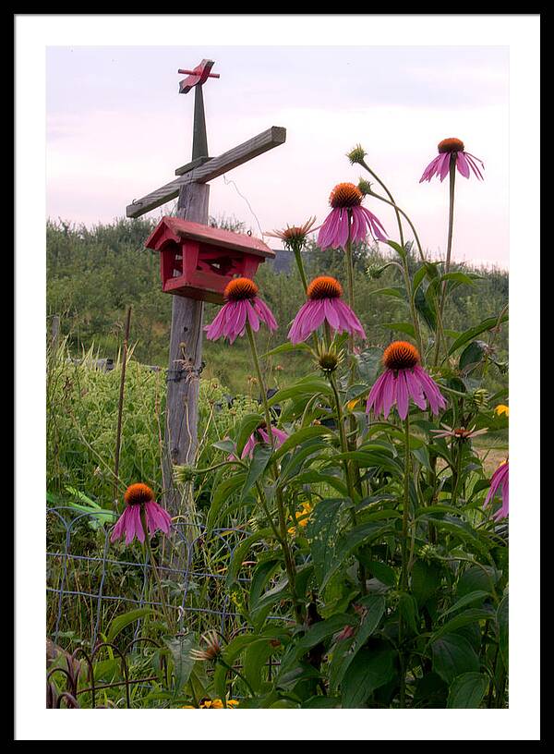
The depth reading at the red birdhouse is 2.87 m.
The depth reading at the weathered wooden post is 3.02 m.
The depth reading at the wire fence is 3.09 m.
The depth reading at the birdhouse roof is 2.81 m.
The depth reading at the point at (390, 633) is 1.92 m.
